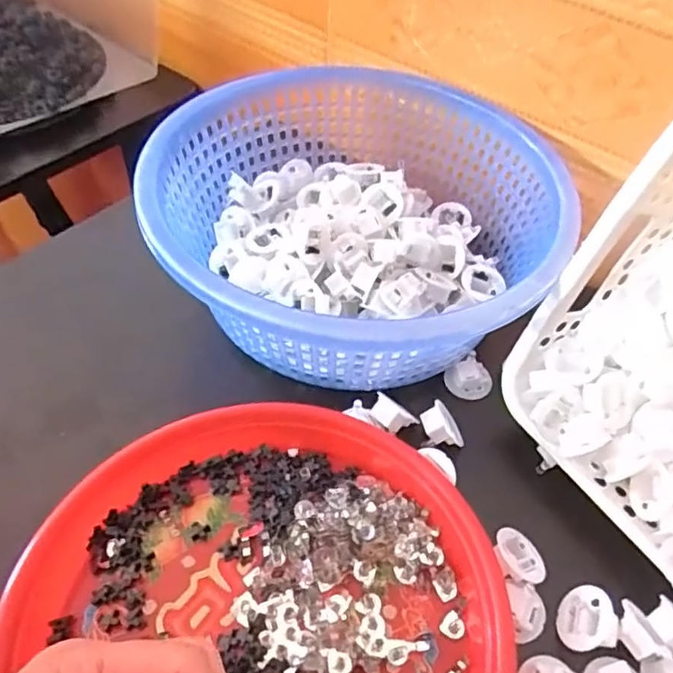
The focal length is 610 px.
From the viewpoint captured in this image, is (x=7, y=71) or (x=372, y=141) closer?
(x=372, y=141)

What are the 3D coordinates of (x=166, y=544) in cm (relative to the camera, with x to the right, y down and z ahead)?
(-9.3, 11.5, 33.5)

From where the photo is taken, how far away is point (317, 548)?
0.331 metres

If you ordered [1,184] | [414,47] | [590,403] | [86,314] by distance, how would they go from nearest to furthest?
1. [590,403]
2. [86,314]
3. [414,47]
4. [1,184]

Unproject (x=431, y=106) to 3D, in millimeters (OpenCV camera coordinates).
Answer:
(77, -184, 490)

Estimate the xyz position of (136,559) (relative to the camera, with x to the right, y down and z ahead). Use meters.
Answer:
(-0.107, 0.121, 0.328)

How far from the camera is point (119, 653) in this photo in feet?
0.692

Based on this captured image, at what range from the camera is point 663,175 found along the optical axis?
0.995 ft

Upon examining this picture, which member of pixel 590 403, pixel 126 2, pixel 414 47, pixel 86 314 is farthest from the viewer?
pixel 126 2

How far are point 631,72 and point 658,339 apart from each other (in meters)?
0.185

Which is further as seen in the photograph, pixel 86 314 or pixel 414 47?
pixel 414 47

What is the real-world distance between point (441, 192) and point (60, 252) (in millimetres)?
305

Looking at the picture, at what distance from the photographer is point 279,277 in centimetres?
41.6

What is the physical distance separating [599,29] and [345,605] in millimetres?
389

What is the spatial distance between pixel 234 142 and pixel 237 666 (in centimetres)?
36.0

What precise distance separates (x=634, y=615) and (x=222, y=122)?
0.417 metres

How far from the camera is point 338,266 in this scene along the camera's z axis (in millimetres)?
427

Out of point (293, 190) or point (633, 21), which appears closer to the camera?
point (633, 21)

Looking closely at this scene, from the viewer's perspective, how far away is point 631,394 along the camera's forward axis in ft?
1.144

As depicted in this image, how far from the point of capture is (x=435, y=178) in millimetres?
512

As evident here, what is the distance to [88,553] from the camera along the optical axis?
32.9cm

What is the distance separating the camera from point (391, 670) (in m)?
0.294

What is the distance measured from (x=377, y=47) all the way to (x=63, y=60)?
32.3cm
